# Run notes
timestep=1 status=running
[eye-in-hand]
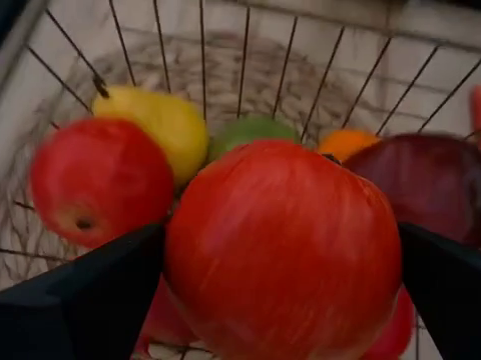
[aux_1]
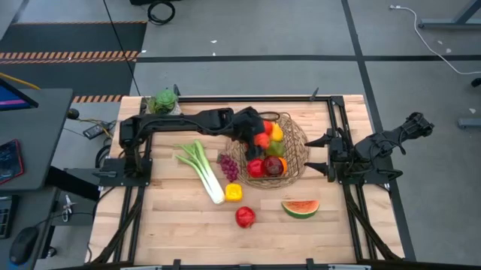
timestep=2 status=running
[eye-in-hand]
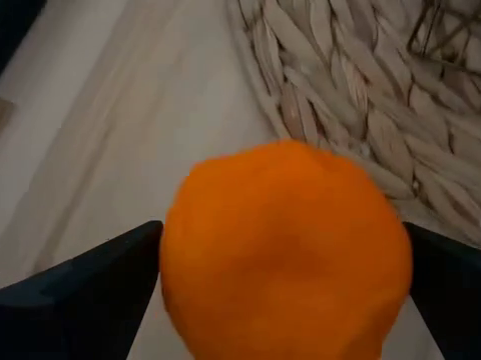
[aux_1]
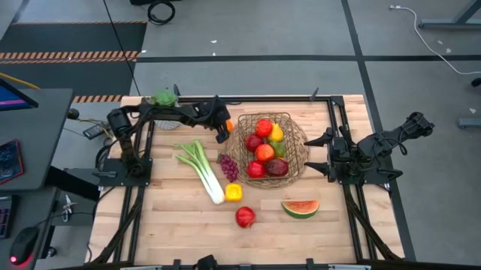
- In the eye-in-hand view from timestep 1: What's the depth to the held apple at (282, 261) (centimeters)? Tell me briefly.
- Maybe 7.8 cm.
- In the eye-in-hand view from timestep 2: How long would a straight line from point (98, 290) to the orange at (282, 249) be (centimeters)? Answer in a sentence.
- I'd say 4.1 cm.
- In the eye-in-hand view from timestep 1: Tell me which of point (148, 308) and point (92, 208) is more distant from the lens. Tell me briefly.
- Point (92, 208), by depth.
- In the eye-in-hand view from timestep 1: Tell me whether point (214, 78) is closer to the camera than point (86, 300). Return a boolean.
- false
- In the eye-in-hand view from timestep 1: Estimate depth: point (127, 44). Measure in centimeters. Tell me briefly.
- 33.6 cm from the camera.
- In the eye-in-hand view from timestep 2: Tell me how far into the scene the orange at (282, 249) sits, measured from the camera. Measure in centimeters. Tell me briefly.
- Roughly 7.3 cm.
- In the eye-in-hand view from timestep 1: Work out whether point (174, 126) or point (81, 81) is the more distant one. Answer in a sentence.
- The farther one is point (81, 81).
